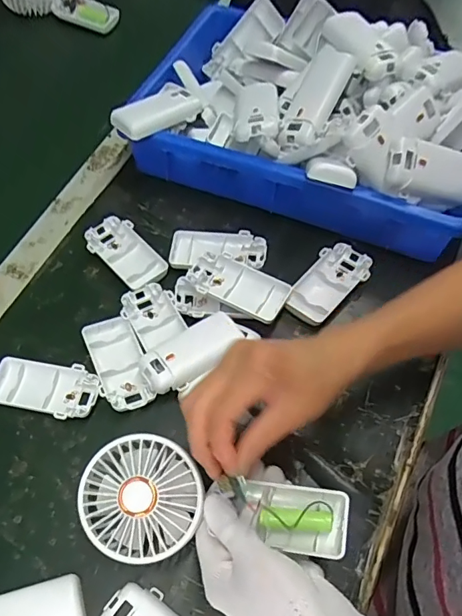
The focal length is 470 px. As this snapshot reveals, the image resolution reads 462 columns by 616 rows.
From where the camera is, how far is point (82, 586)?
30.4 centimetres

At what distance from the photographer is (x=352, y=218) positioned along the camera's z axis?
1.680 feet

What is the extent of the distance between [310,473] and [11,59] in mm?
855

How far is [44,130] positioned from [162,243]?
557 mm

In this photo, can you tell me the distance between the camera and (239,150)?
52.0 cm

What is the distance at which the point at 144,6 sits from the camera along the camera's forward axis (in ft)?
3.60

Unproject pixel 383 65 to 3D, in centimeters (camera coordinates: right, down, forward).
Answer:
(14.1, -21.8, 52.9)

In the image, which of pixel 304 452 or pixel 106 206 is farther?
pixel 106 206

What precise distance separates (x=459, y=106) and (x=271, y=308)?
0.28 meters

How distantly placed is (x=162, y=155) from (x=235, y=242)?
0.400 feet

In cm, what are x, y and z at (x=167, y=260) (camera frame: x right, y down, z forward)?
(-6.6, -4.1, 48.9)

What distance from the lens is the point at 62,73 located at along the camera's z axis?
0.88 metres

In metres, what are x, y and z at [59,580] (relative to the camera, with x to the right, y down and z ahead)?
(-0.128, 0.202, 0.301)

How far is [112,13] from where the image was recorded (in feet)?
2.66

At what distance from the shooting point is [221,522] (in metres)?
0.28

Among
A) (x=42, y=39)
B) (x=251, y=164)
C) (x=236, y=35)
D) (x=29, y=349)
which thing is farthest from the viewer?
(x=42, y=39)

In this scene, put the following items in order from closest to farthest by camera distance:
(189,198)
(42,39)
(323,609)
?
(323,609) → (189,198) → (42,39)

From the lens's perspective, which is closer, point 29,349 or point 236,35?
point 29,349

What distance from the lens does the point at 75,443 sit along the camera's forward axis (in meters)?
0.38

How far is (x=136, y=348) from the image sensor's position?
0.43m

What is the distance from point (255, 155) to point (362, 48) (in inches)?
5.90

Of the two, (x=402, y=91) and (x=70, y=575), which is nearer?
(x=70, y=575)

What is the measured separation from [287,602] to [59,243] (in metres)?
0.43
